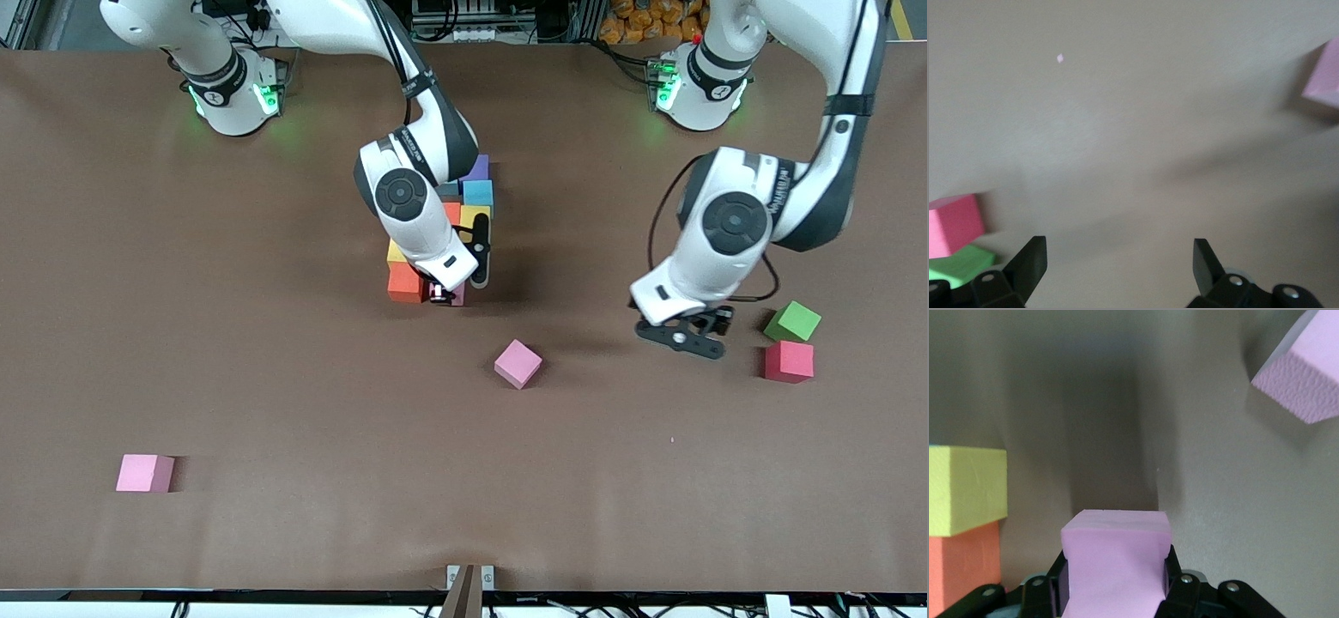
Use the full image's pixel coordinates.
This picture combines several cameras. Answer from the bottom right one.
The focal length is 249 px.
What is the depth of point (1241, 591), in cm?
10.2
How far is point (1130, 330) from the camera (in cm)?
21.5
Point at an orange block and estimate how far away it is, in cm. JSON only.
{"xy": [957, 567], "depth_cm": 17.5}
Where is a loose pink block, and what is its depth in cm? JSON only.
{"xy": [1304, 370], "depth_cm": 15.6}
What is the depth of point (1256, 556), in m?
0.209
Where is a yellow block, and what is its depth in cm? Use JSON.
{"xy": [963, 489], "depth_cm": 17.3}
